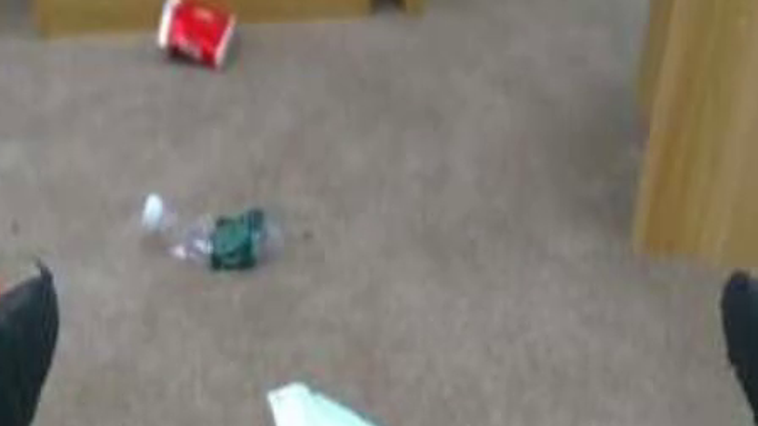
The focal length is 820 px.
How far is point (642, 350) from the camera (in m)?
0.853
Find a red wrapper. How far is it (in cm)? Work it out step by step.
Position in the image: (198, 31)
Endpoints: (161, 21), (231, 41)
Size in the image = sqrt((231 - 161)**2 + (41 - 21)**2) = 73 px
Actual size ~ 11.6 cm
Depth = focal length * actual size / size in the image = 820 * 11.6 / 73 = 130.3 cm
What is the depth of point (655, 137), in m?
0.922
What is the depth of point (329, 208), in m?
1.037
